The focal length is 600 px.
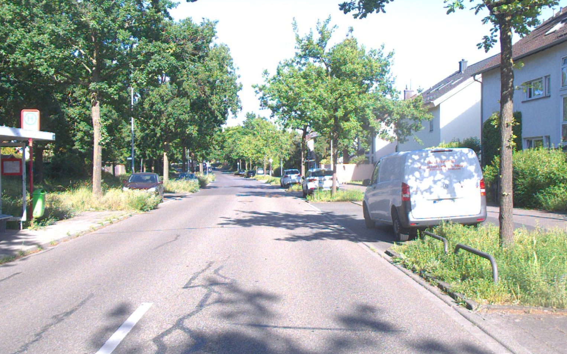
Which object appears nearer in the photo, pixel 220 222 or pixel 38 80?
pixel 220 222

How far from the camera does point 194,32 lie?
24251 mm

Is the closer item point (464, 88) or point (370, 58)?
point (370, 58)

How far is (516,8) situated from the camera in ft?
28.3

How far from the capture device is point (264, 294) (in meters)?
7.51

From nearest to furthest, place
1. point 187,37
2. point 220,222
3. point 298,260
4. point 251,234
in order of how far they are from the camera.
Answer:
point 298,260 → point 251,234 → point 220,222 → point 187,37

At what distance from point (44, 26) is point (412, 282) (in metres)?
18.1

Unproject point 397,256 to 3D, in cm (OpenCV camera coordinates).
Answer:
(202, 135, 1064)

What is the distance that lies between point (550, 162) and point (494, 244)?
1215cm

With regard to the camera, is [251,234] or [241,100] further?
[241,100]

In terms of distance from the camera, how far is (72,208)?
67.8ft

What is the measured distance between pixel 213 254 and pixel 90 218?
10117 mm

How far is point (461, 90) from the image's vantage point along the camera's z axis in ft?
151

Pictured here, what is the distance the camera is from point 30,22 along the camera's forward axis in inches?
921

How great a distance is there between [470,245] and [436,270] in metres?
0.68

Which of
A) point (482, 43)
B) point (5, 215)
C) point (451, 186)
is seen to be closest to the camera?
point (482, 43)

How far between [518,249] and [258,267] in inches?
152

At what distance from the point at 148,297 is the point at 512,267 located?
4.53m

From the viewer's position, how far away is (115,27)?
22379 millimetres

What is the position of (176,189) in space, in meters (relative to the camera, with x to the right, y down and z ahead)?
(-7.88, 0.91, 44.31)

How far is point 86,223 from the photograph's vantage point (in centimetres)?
1825

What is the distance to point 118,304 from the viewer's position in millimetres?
6942

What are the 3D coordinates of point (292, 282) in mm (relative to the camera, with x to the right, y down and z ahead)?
(125, 1393, 8337)
